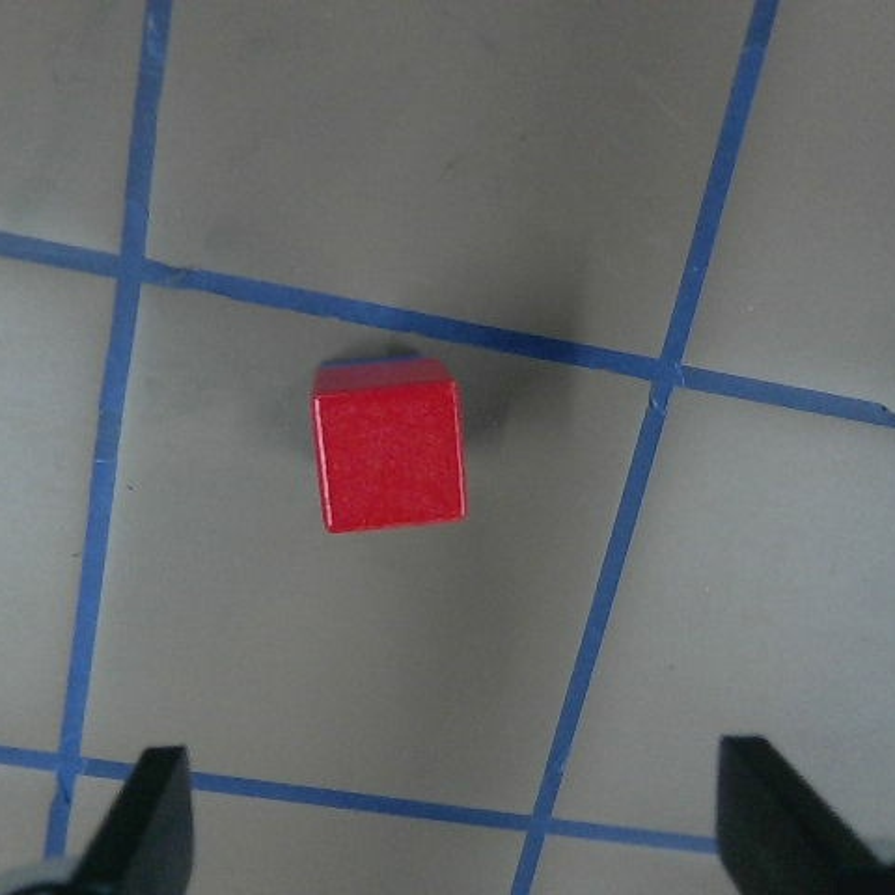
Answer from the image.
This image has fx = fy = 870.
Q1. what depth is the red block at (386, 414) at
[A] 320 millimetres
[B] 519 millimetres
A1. A

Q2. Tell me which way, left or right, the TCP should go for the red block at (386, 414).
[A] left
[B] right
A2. A

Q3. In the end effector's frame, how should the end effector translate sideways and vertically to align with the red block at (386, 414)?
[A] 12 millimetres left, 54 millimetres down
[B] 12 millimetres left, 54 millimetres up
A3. B

